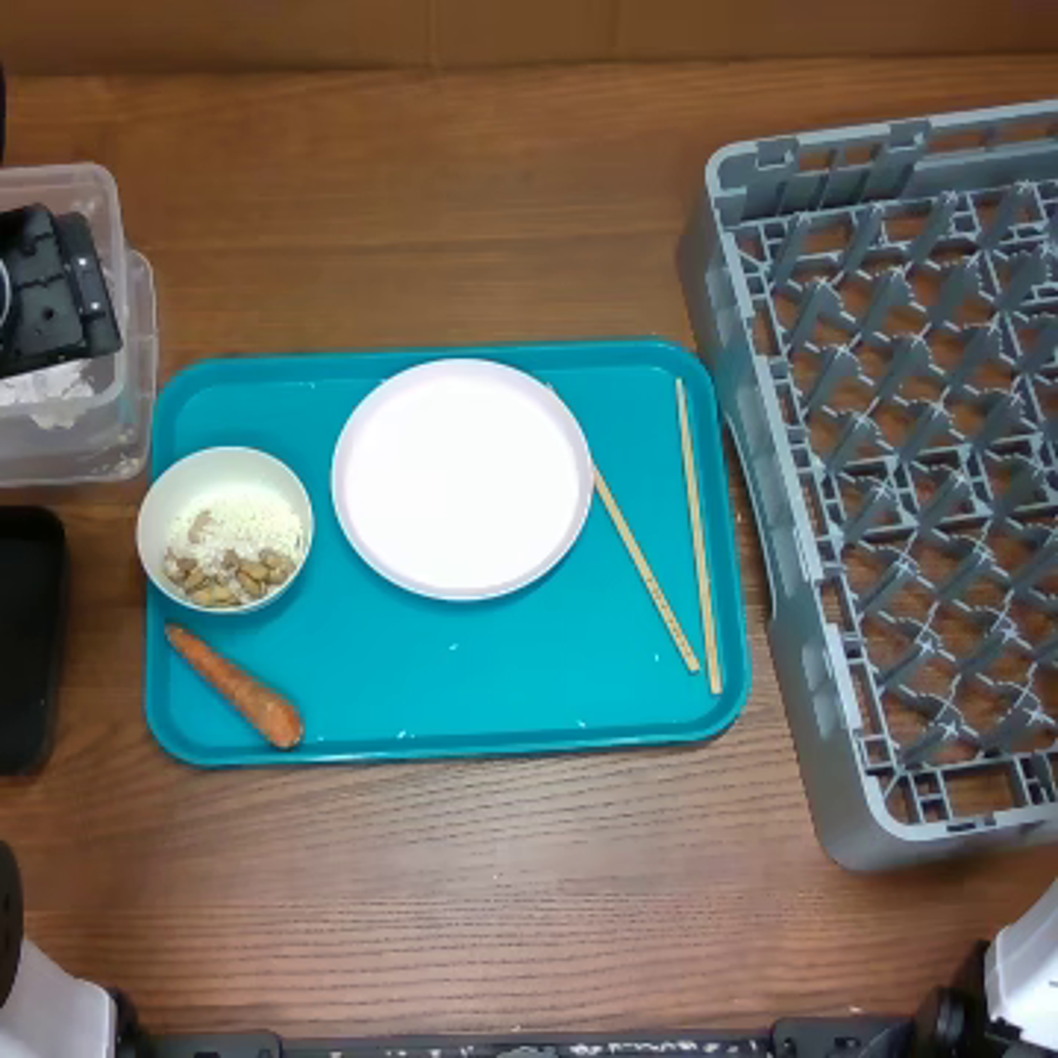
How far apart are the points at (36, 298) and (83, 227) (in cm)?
4.9
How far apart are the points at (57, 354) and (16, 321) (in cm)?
2.3
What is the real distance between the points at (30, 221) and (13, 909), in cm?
29.8
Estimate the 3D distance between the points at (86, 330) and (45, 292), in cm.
2.5
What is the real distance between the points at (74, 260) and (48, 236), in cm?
2.2
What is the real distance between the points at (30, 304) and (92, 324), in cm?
3.1
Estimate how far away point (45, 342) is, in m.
0.60
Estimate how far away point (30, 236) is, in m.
0.60
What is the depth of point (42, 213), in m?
0.60
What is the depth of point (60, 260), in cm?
60.1
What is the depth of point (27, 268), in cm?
60.1
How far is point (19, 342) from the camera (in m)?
0.60
